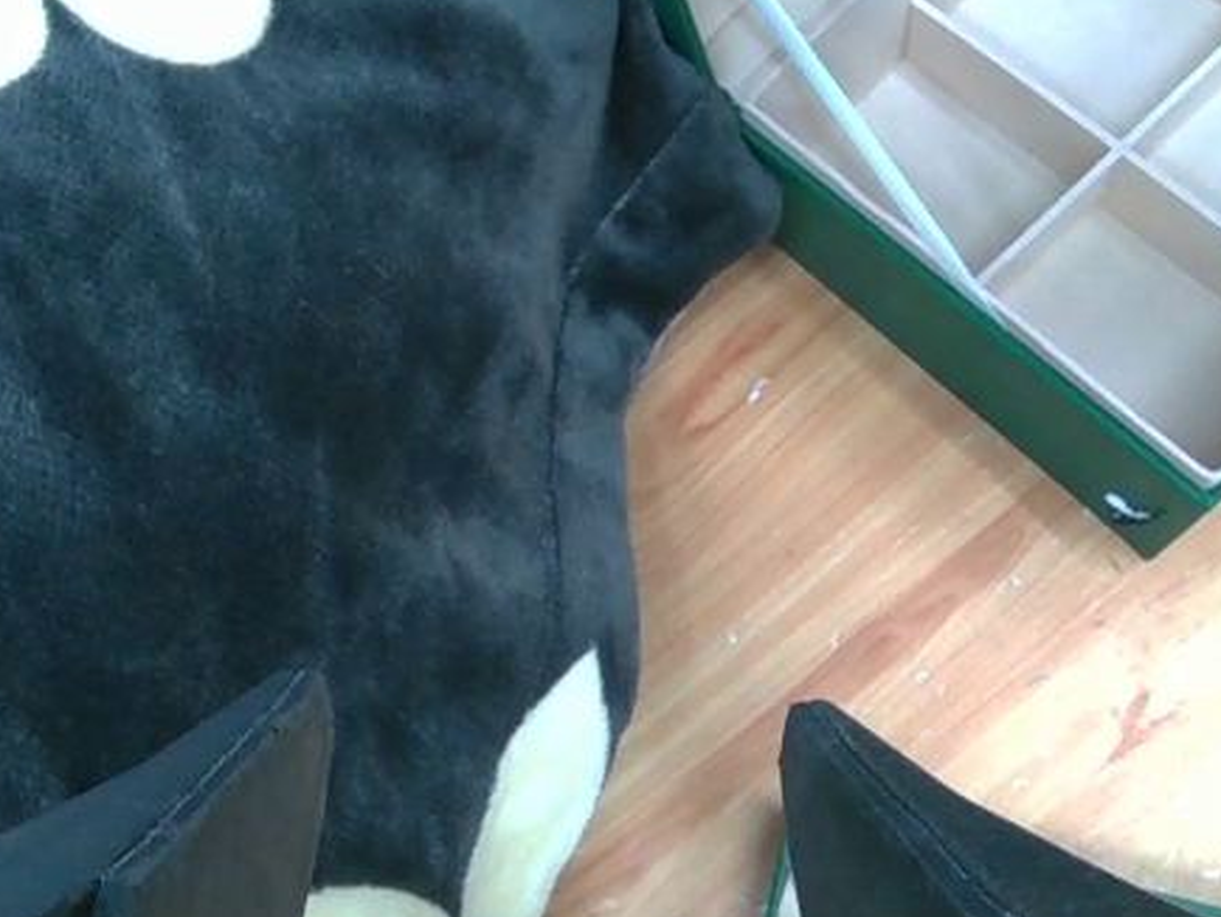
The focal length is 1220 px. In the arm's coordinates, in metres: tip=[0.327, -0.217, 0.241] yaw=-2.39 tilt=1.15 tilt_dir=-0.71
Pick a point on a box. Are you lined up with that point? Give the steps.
Box: pixel (1211, 99)
Going straight down, the gripper lands at: (731, 822)
Offset right in the image ≈ 0.153 m
Offset up in the image ≈ 0.220 m
Image right, in the arm's axes = (cos(yaw), sin(yaw)) = (cos(-2.39), sin(-2.39)) = (-0.731, -0.683)
Image up, in the arm's axes = (-sin(yaw), cos(yaw)) = (0.683, -0.731)
Move = offset right × image right + offset up × image up = 0.153 × (-0.731, -0.683) + 0.220 × (0.683, -0.731) = (0.038, -0.265) m
Goal = tip + move = (0.327, -0.217) + (0.038, -0.265) = (0.365, -0.482) m
Length of the move = √(0.038² + (-0.265)²) = 0.268 m
Lined up (within 0.02 m)? 0.268 ≥ 0.02, so no
